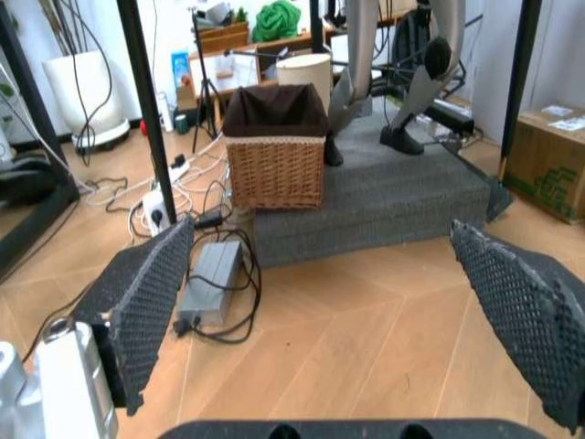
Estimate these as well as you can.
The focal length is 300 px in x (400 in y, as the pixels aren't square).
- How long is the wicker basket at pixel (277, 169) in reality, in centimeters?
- 29.0 centimeters
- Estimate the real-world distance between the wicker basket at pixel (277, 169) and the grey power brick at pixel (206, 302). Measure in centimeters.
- 36.5 centimeters
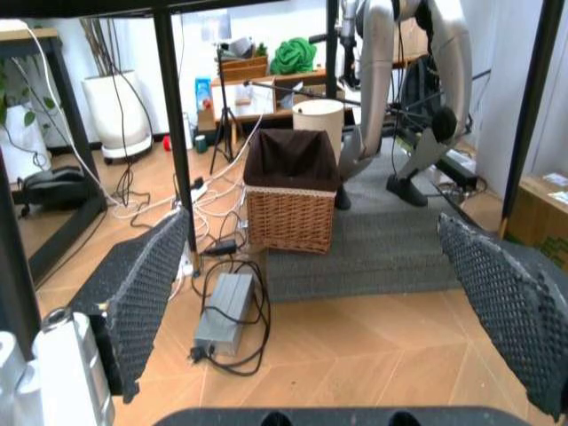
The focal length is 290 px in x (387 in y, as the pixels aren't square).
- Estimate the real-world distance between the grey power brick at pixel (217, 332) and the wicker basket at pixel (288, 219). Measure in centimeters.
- 36.0 centimeters
